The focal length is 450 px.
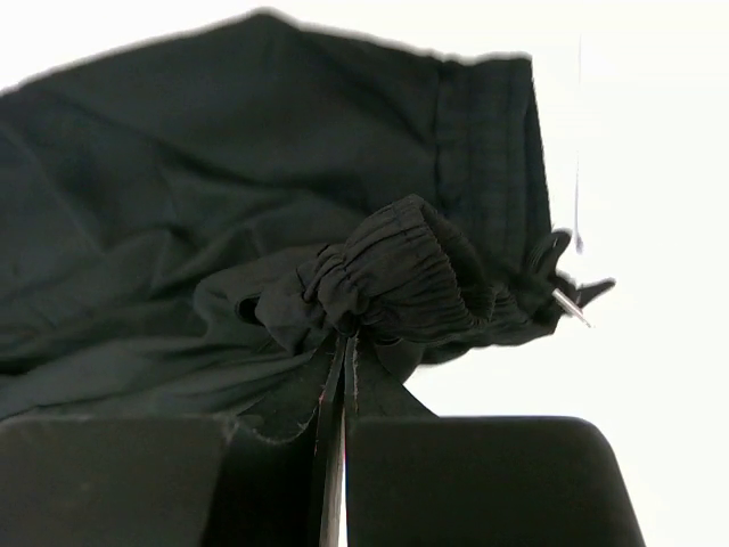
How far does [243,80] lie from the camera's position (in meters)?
0.300

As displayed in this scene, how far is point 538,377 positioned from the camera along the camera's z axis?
267mm

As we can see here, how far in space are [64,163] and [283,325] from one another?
0.319 meters

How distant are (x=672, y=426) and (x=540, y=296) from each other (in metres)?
0.096

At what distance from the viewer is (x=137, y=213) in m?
0.351

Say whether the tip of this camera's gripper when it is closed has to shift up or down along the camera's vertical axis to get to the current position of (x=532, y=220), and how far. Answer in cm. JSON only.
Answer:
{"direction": "up", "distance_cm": 5.0}

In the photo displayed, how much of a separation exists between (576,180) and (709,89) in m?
0.065

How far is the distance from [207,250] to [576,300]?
249mm

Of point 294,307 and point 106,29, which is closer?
point 294,307

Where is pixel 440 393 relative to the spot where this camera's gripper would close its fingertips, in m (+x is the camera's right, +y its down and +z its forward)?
(0.052, 0.055, 0.135)

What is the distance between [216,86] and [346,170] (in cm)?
11.3

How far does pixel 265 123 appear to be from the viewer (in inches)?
11.82

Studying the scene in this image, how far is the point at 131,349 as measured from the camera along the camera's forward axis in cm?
35.1

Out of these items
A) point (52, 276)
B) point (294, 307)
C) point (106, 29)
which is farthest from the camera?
point (52, 276)

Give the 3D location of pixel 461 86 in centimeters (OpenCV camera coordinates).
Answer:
(5.4, -10.8, 25.3)

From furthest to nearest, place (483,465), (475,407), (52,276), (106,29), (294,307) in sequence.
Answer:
1. (52,276)
2. (106,29)
3. (475,407)
4. (294,307)
5. (483,465)

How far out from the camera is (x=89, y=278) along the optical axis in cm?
36.8

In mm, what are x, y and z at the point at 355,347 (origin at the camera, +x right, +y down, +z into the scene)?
(-3, 19, 121)

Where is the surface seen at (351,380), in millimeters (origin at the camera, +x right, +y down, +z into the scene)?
(-3, 22, 97)

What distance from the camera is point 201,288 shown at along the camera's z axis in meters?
0.322

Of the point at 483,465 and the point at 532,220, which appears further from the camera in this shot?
the point at 532,220

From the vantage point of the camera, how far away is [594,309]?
244 mm

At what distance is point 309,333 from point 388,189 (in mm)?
150

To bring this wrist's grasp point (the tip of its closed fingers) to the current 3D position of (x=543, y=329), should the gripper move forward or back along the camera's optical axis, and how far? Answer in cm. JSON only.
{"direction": "forward", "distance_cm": 10.8}

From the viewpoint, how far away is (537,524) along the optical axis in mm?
30

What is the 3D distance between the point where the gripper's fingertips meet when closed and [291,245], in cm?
16.7

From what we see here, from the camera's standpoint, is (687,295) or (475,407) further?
(475,407)
